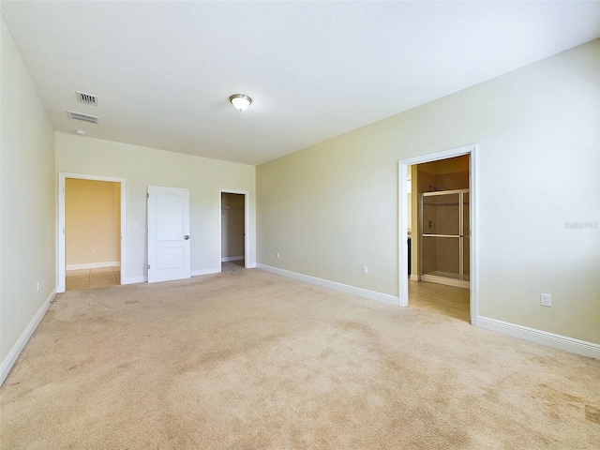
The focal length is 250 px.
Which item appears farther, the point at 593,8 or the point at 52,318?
the point at 52,318

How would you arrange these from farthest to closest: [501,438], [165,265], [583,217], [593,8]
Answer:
[165,265], [583,217], [593,8], [501,438]

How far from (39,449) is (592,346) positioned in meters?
4.10

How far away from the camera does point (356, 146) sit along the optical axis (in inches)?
167

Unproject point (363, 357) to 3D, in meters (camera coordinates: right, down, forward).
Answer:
(0.57, 1.20, 2.28)

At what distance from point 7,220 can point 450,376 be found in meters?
3.85

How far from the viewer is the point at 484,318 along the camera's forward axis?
9.46 ft

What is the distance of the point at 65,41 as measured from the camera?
222 cm

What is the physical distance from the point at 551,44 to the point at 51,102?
223 inches

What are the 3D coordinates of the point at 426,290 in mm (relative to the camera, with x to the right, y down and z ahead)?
(2287, 1182, 4559)

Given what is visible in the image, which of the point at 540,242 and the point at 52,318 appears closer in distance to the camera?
the point at 540,242

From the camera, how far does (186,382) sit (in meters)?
1.91

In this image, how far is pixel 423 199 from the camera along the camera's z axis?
554 cm

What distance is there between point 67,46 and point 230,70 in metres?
1.42

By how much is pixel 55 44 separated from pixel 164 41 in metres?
0.99

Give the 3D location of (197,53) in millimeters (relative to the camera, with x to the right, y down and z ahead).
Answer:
(-973, -1621, 2381)

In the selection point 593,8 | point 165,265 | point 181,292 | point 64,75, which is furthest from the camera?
point 165,265

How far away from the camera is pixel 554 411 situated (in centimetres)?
162

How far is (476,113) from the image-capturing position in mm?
2910

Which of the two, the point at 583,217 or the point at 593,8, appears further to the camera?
the point at 583,217

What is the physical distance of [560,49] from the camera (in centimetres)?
235

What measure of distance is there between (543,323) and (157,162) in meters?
6.68

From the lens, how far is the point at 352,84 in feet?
9.50
